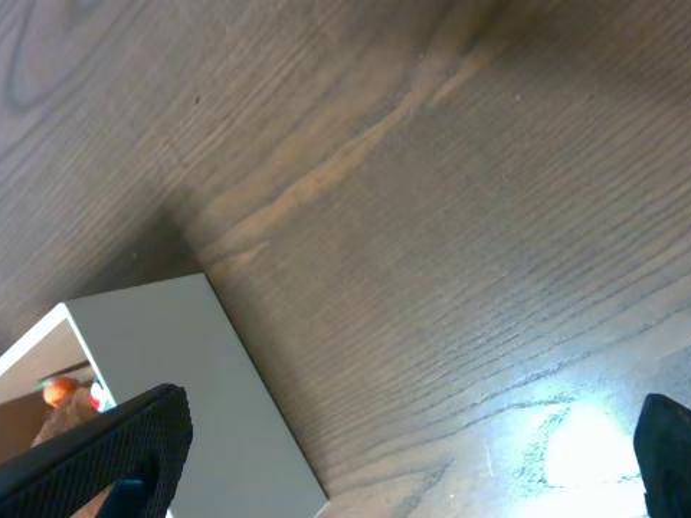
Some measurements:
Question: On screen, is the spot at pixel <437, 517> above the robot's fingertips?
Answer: No.

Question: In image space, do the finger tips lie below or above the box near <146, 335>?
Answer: The finger tips appear below the box near <146, 335> in the image.

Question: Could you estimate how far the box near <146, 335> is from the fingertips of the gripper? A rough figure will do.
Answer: About 24 centimeters from the box near <146, 335>.

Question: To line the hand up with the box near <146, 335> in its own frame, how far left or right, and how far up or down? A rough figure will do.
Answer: Go 15 centimeters left and 9 centimeters down.

